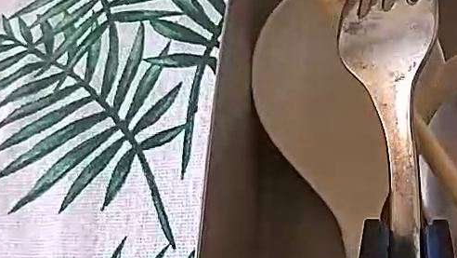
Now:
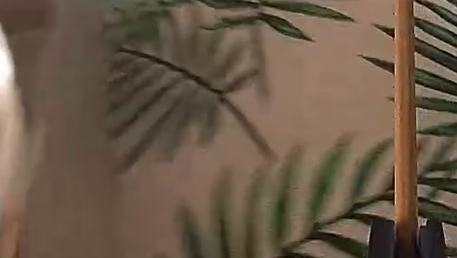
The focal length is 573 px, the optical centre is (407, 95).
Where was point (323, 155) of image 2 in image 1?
out of view
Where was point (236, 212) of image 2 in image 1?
out of view
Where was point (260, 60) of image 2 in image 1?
out of view
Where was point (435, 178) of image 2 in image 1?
out of view
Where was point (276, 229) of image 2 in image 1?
out of view
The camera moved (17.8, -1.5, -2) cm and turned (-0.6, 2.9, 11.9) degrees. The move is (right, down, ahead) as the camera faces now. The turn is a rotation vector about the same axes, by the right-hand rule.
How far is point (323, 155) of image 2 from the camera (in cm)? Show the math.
Same point in image 1: out of view, so can't triangulate
Depth ≈ 19.3 cm
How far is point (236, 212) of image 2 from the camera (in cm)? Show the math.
Same point in image 1: out of view, so can't triangulate
Depth ≈ 18.2 cm
